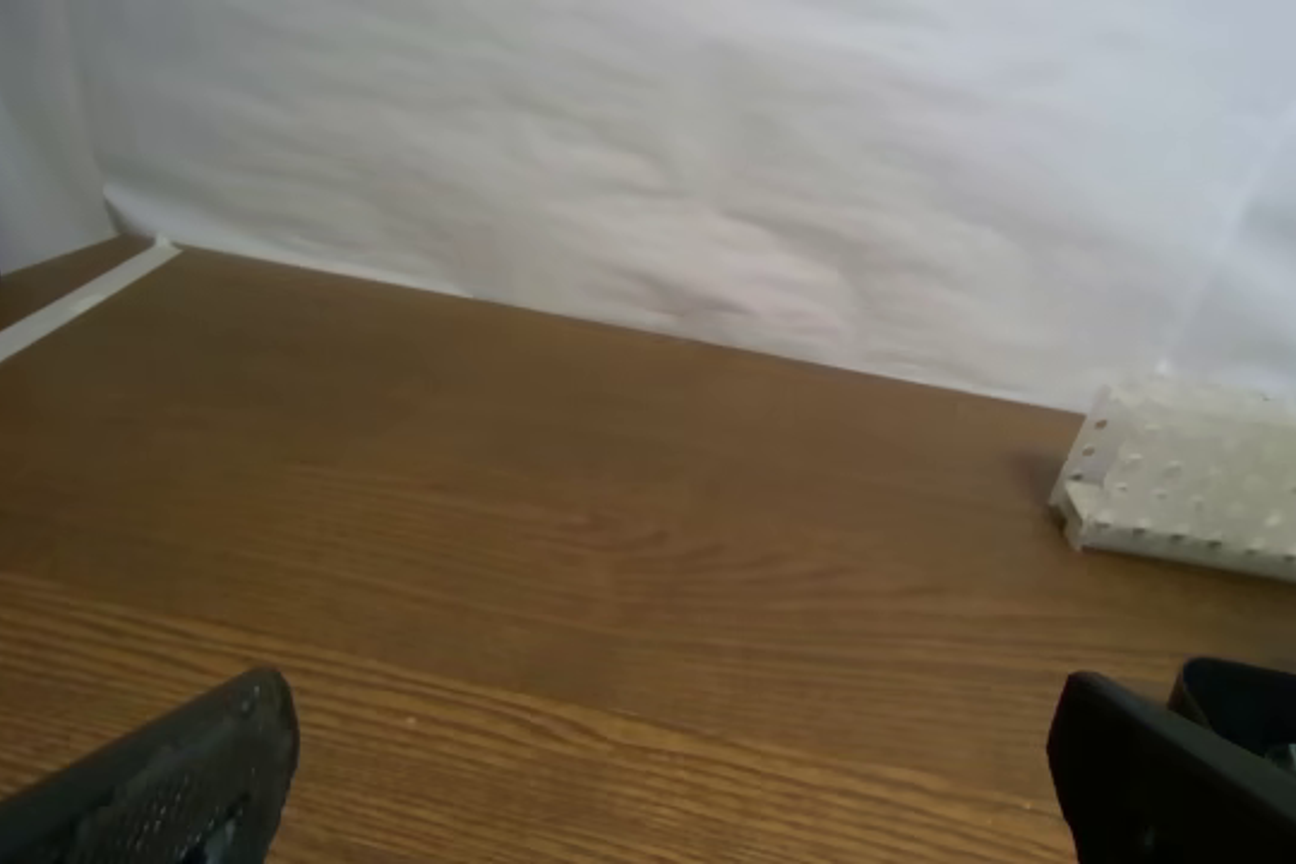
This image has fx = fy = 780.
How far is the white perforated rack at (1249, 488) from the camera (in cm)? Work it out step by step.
Real size ≈ 10.0 cm
Opposite edges: (1237, 569), (1267, 399)
Size in the image = sqrt((1267 - 1237)^2 + (569 - 399)^2) = 173 px
Distance from the camera = focal length * real size / size in the image = 780 * 10.0 / 173 = 45.1 cm
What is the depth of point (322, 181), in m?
0.615
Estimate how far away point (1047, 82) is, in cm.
51.0
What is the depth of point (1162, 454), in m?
0.426
